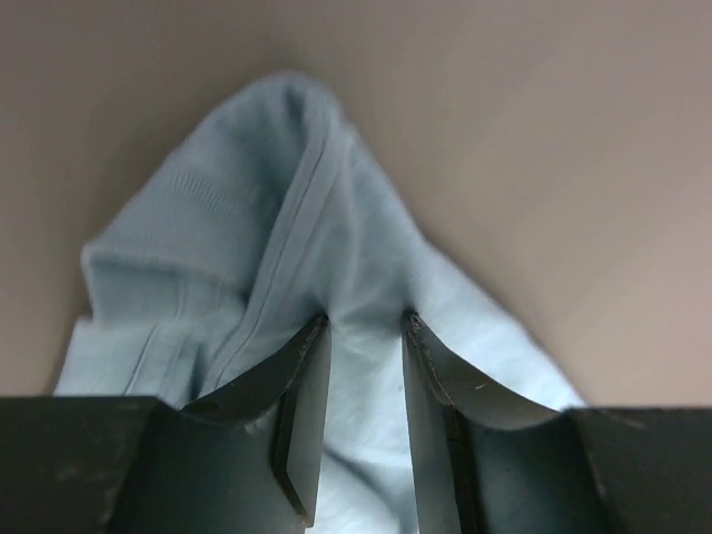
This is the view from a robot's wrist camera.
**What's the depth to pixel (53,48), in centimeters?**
9.0 cm.

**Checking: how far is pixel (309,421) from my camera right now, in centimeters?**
9.4 cm.

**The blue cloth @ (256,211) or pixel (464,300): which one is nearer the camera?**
The blue cloth @ (256,211).

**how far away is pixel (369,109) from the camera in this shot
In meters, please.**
0.124 m.

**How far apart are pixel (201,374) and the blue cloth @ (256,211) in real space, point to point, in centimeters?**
5.5 cm.

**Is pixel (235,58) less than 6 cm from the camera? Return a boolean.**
False

